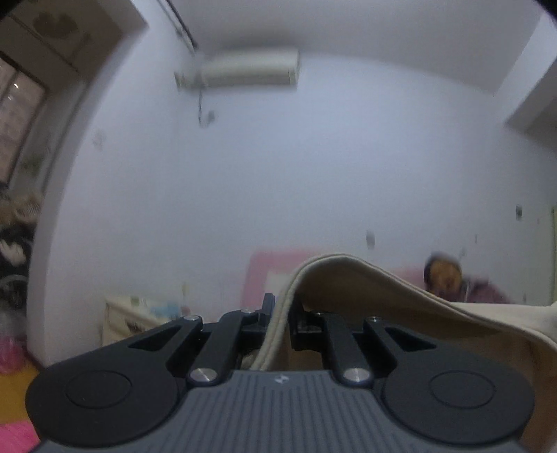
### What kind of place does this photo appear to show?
It appears to be an indoor room with pale, plain walls.

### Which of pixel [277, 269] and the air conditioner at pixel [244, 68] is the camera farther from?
the air conditioner at pixel [244, 68]

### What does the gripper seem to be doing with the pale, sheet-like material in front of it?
Holding or lifting it

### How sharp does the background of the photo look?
The background is blurry, with smeared edges that suggest motion.

